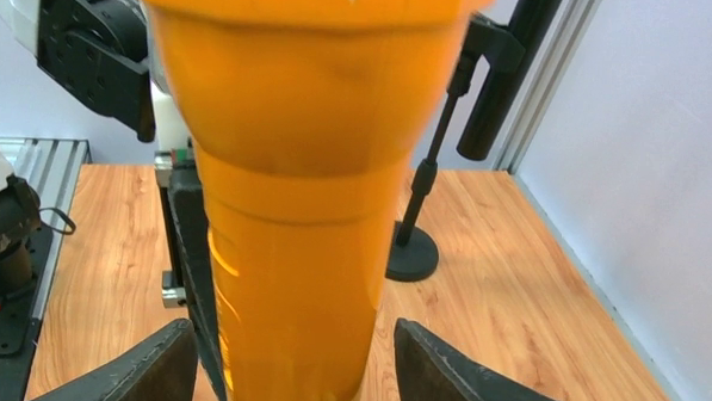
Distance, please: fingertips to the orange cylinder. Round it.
9 cm
